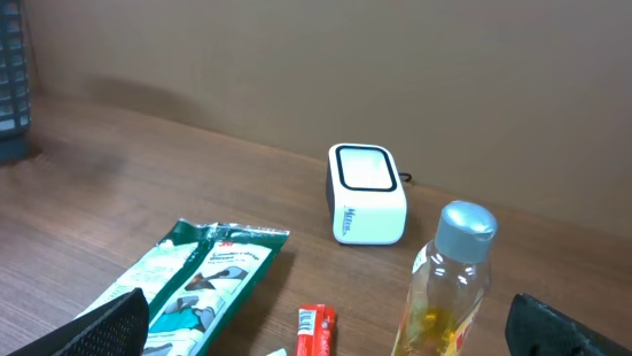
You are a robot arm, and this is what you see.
<question>Compute the norm of the vector from the bottle at 452,291 to the spot at pixel 239,36. Tell me briefly.</question>
<answer>The estimated distance from the spot at pixel 239,36 to the bottle at 452,291 is 60.0 cm.</answer>
<question>More than 30 cm between the camera and the spot at pixel 82,111?</question>
<answer>Yep</answer>
<question>Under 11 cm from the camera, the bottle at 452,291?</question>
<answer>Nope</answer>
<question>what depth is the spot at pixel 34,184 at
Tell me briefly.</question>
<answer>The distance between the lens and the spot at pixel 34,184 is 50.9 cm.</answer>
<question>What's the camera depth reading for the spot at pixel 510,1? Tell me briefly.</question>
<answer>Along the camera's viewing axis, the spot at pixel 510,1 is 48.3 cm out.</answer>
